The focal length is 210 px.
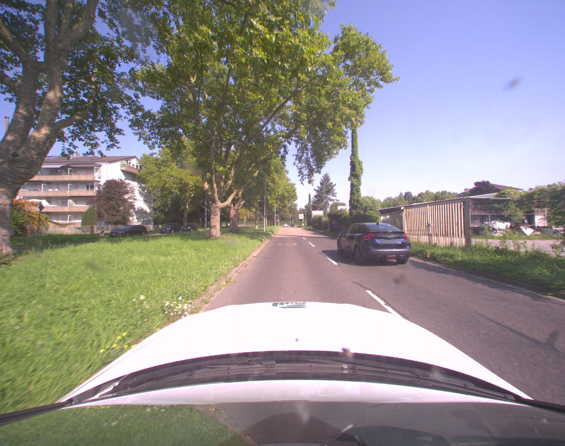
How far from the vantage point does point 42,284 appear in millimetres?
3735

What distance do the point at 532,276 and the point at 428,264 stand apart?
9.38ft

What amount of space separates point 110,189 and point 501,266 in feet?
142

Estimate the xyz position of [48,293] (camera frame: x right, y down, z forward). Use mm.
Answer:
(-3724, 1118, 3315)

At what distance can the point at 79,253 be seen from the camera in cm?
730

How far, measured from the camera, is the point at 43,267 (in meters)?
5.18

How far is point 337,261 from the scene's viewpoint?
8322mm

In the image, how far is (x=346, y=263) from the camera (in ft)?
25.6

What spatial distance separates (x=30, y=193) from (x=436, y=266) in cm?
5951

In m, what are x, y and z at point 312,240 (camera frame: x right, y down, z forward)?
(2.23, 1.63, 18.33)

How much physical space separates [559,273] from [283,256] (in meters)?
7.99

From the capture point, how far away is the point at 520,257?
18.8 ft

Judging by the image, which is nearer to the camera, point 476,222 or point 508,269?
point 508,269

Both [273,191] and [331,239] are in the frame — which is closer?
[331,239]

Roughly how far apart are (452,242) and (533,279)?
13.4ft

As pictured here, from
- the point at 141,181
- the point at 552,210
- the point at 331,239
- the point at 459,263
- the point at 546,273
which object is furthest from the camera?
the point at 141,181

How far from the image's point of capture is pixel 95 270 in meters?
4.40

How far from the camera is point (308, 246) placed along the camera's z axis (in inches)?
551

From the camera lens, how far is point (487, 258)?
634 cm

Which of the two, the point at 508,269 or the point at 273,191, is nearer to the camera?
the point at 508,269

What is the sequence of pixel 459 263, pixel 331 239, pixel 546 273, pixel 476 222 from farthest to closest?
pixel 331 239, pixel 476 222, pixel 459 263, pixel 546 273

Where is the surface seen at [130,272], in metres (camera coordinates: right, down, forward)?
(-3.29, 1.06, 4.47)

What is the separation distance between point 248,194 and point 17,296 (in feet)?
76.6
